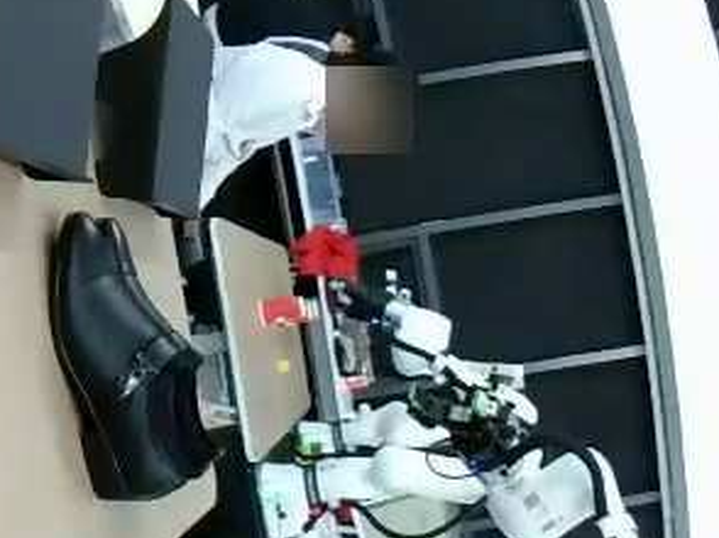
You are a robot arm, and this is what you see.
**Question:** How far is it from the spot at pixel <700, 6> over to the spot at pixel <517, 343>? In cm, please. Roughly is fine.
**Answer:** 226cm

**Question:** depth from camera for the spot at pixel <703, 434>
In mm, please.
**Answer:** 4622mm

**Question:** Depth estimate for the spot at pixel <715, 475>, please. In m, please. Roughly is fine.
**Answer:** 4.60m

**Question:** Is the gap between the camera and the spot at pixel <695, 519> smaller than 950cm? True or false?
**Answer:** true

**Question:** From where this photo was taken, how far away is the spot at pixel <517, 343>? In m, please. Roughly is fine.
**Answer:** 5.17m

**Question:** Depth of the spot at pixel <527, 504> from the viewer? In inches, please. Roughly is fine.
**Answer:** 48in

